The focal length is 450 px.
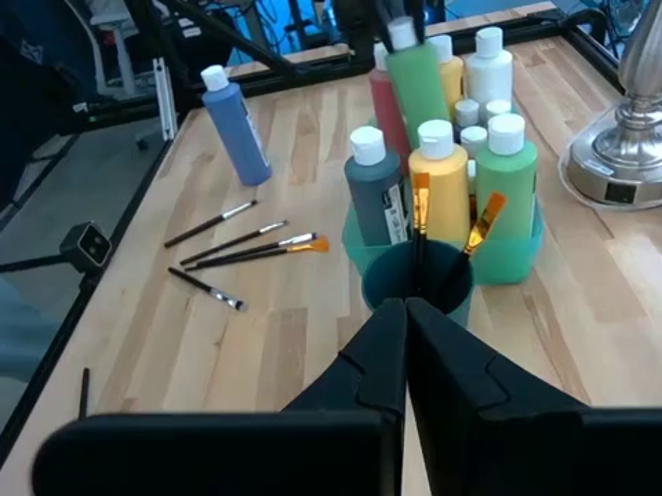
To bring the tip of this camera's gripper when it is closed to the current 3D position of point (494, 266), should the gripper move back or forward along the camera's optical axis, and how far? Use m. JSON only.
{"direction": "forward", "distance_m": 0.300}

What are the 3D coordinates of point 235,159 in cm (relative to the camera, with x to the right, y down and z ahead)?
(-13.1, -12.3, 63.3)

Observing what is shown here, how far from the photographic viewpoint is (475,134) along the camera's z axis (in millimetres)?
438

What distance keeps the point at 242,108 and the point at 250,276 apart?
22.5cm

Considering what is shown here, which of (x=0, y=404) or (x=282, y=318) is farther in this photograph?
(x=0, y=404)

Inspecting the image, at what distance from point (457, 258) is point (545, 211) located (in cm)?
22.0

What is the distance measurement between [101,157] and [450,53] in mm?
2915

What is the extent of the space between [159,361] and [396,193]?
0.961 ft

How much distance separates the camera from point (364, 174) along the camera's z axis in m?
0.367

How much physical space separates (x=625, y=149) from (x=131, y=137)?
3.110 metres

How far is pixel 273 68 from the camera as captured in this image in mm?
875

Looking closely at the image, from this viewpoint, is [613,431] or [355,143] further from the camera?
[355,143]

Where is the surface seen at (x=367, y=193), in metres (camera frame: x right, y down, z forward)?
(0.032, -0.046, 0.376)

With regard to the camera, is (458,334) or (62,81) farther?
(62,81)

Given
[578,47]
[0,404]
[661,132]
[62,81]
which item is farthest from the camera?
[0,404]

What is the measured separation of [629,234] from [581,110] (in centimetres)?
25.6

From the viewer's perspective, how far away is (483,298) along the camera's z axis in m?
0.421

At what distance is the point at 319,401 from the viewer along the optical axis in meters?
0.060

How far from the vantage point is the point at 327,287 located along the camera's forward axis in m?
0.482

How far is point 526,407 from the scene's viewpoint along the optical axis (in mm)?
56

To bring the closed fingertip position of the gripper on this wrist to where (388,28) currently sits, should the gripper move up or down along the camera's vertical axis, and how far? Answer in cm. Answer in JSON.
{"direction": "up", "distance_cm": 22.5}

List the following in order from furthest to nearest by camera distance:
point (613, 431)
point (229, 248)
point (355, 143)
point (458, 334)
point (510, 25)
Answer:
point (510, 25) → point (229, 248) → point (355, 143) → point (458, 334) → point (613, 431)

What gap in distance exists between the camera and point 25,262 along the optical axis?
2225 mm

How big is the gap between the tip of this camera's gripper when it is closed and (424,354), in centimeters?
2.5

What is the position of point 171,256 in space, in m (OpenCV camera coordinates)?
(-0.199, 0.011, 0.585)

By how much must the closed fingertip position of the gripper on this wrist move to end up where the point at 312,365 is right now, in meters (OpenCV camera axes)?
(-0.036, 0.091, 0.310)

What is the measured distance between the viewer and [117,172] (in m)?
2.700
